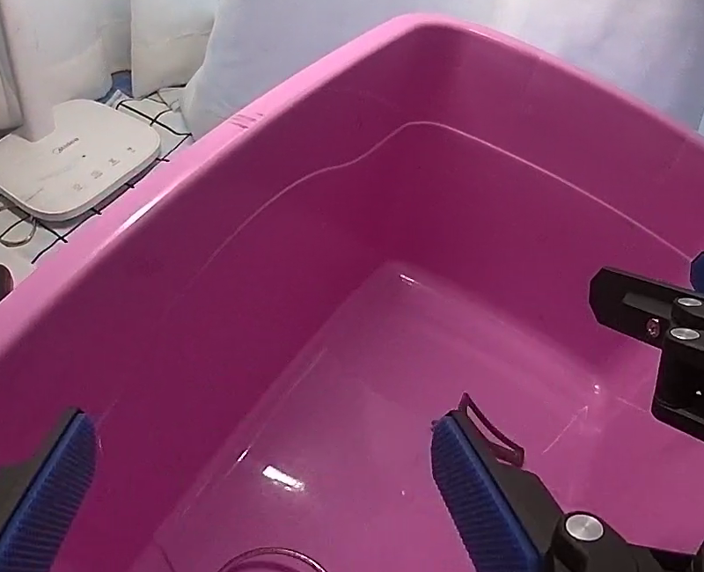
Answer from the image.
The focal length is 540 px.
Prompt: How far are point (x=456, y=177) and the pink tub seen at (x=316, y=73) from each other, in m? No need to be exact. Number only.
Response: 0.15

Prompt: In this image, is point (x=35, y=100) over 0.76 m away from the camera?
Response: nope

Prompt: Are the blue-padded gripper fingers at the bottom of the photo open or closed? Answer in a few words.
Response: They are open

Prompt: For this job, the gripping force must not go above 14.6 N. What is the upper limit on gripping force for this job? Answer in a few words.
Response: 14.6 N

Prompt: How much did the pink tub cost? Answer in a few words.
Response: Can't tell from the photo

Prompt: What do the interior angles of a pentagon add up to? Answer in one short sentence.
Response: The interior angles of a pentagon add up to 540 degrees.

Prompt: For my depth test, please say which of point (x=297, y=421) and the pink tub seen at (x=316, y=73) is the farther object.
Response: point (x=297, y=421)

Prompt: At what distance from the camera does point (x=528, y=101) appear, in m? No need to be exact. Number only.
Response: 0.29

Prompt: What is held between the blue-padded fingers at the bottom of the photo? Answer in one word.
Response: Nothing

